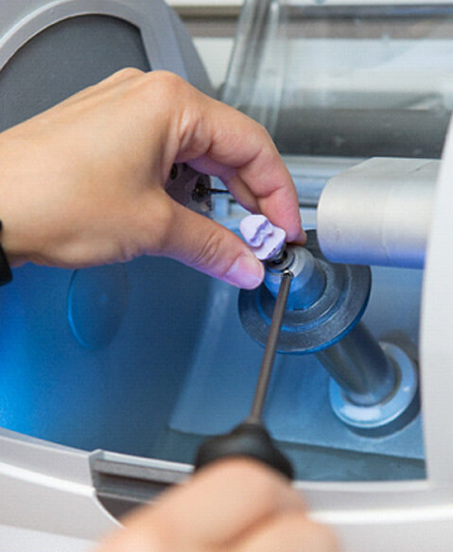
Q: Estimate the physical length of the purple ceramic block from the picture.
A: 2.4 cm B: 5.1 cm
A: A
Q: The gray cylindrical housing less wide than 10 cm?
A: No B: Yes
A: B
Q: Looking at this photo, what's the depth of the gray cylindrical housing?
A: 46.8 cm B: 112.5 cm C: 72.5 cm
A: A
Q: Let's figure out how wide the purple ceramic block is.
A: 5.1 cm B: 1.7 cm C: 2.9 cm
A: B
